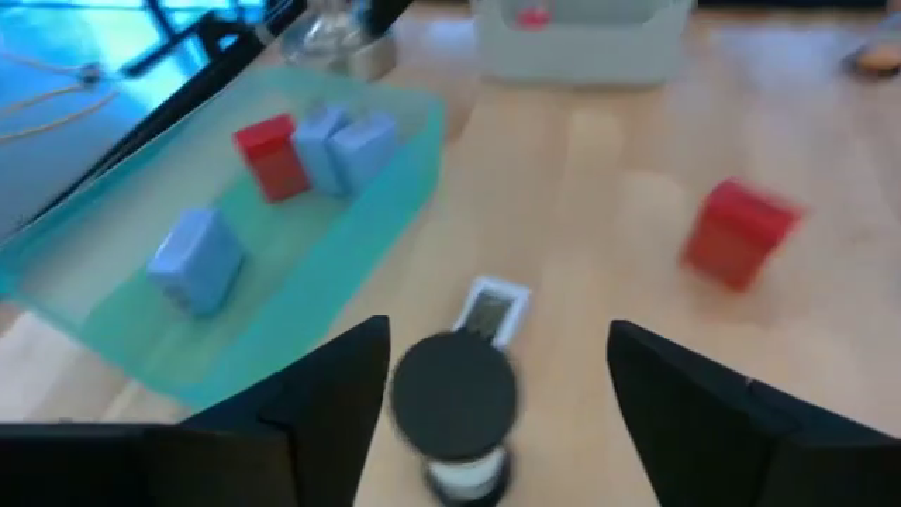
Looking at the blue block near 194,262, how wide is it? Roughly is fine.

5 cm

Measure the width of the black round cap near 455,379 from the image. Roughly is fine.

4 cm

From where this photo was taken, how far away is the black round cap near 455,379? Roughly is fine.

16 cm

